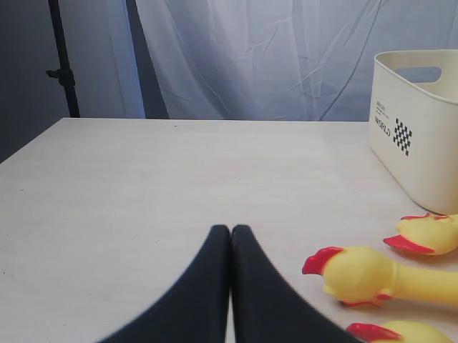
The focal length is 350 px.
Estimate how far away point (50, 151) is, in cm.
61.0
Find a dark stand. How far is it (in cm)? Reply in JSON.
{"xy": [64, 74], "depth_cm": 77.0}
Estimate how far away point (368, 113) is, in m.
0.814
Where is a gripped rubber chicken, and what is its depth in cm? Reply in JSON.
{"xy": [426, 235], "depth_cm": 34.9}
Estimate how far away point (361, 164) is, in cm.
53.7
